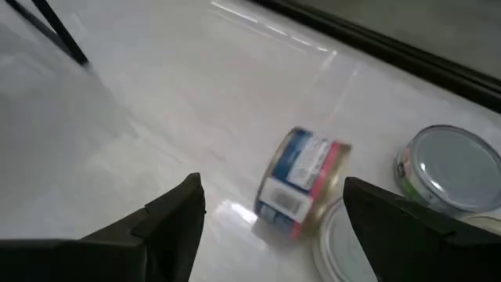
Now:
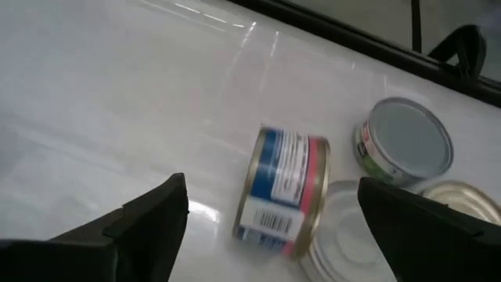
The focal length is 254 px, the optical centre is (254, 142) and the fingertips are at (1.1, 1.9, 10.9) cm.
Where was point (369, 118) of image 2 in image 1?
[412, 141]
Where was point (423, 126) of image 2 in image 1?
[478, 158]
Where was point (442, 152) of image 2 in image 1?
[497, 187]
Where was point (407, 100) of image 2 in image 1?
[460, 129]
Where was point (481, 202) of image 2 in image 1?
out of view
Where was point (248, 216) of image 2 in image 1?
[266, 193]
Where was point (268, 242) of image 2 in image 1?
[280, 219]
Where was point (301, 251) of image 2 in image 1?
[308, 234]
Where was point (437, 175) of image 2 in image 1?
[485, 210]
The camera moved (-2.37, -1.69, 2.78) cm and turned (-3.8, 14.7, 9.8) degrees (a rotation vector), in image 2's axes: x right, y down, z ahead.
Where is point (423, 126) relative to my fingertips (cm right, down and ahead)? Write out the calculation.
Match in image 1: (478, 158)
Lens distortion: small
With the camera's turn undone = (478, 158) rotated by (3.8, -14.7, -9.8) degrees = (381, 113)
Parallax in x = 381 − 423 = -42 px
Pixels from centre = 381 − 254 = 127 px
Depth = (focal length × move right − pixels from centre × move ahead) ÷ parallax = (254 × (-2.37) − 127 × 2.78) ÷ (-42) = (-601.98 − 353.06) ÷ (-42) = -955.04 ÷ (-42) = 22.7 cm
Right of the camera ≈ 15.3 cm
Down from the camera ≈ -1.4 cm
From the fingertips = (right, down, depth) − fingertips = (15.3, -1.4, 22.7) − (1.1, 1.9, 10.9) = (14.2, -3.3, 11.8) cm
Between the fingers? no
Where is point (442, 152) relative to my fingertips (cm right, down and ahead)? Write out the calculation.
Match in image 1: (497, 187)
Lens distortion: small
With the camera's turn undone = (497, 187) rotated by (3.8, -14.7, -9.8) degrees = (396, 134)
Parallax in x = 396 − 442 = -46 px
Pixels from centre = 396 − 254 = 142 px
Depth = (focal length × move right − pixels from centre × move ahead) ÷ parallax = (254 × (-2.37) − 142 × 2.78) ÷ (-46) = (-601.98 − 394.76) ÷ (-46) = -996.74 ÷ (-46) = 21.7 cm
Right of the camera ≈ 16.3 cm
Down from the camera ≈ 0.9 cm
From the fingertips = (right, down, depth) − fingertips = (16.3, 0.9, 21.7) − (1.1, 1.9, 10.9) = (15.2, -1.0, 10.8) cm
Between the fingers? no
